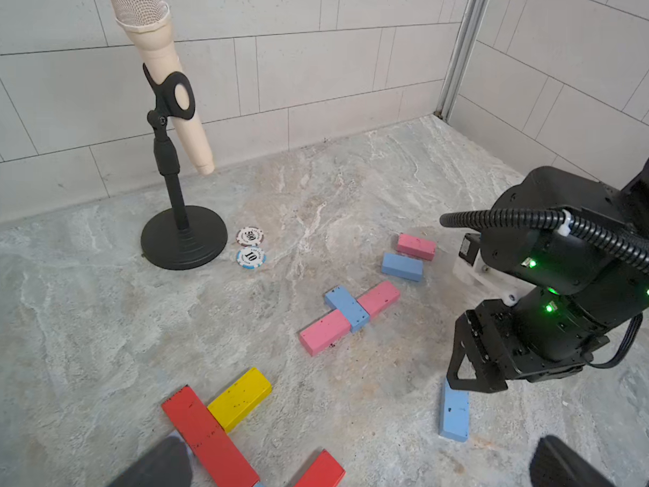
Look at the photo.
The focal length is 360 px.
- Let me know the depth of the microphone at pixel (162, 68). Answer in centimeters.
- I'd estimate 40.3 cm.
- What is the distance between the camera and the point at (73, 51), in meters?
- It's 0.496 m away.
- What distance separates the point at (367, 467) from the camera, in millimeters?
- 364 mm, roughly.
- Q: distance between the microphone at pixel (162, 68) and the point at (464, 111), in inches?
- Roughly 30.0 in.
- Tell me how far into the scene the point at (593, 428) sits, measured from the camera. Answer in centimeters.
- 39.7 cm or so.
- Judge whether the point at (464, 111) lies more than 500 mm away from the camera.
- Yes
